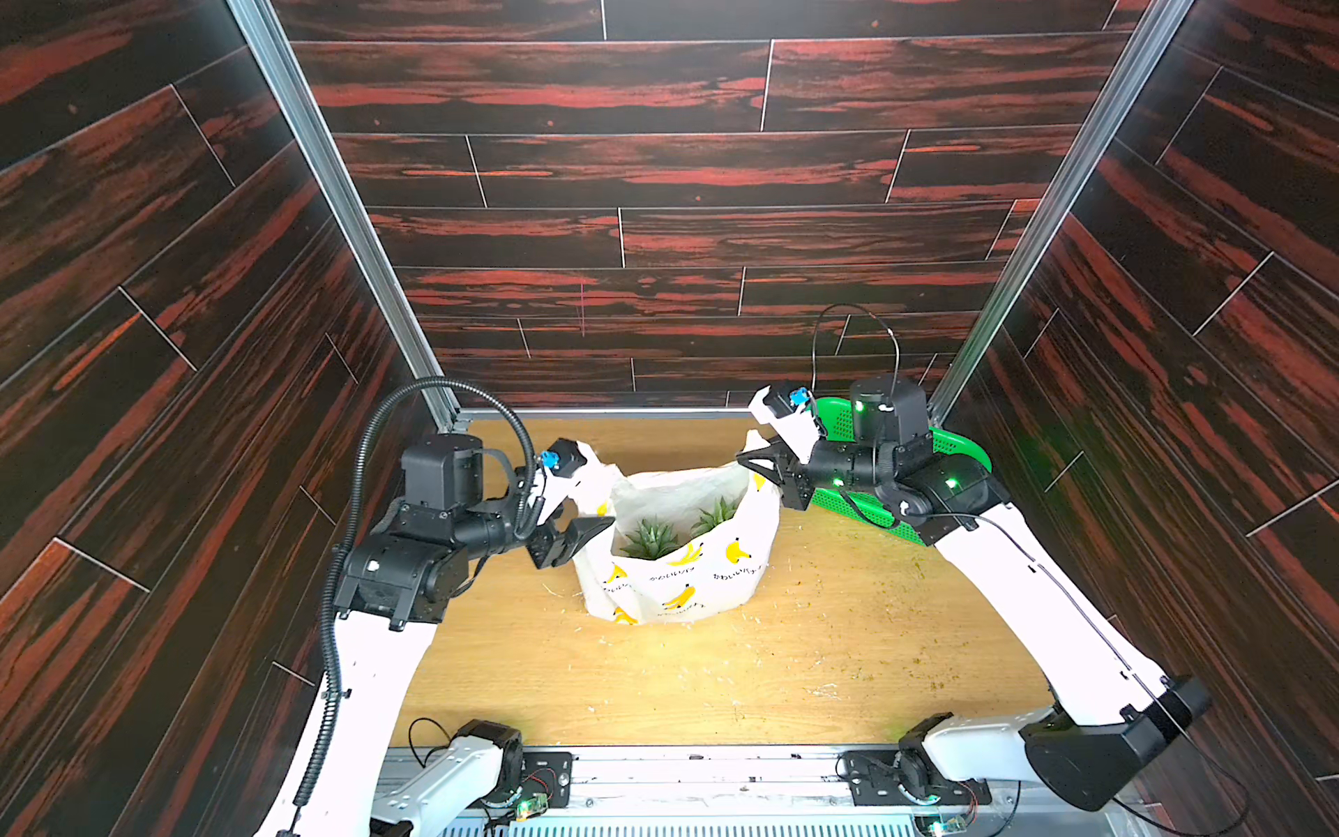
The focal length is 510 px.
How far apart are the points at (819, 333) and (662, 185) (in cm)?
45.3
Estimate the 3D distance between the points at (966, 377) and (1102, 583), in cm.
52.1
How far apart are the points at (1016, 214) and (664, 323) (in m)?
0.656
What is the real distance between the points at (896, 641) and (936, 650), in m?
0.066
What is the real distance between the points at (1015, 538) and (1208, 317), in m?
0.469
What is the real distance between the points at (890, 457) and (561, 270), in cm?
71.8
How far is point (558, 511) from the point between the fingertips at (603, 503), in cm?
8.8
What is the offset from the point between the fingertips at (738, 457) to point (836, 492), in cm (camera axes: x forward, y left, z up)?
-5.4, -11.0, -4.3
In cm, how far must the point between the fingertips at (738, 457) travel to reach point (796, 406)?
13.6
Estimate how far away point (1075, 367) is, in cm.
83.4
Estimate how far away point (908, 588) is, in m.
0.948
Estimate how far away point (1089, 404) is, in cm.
80.1
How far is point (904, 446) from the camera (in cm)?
50.1
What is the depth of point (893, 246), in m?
0.932
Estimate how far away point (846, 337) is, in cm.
109.0
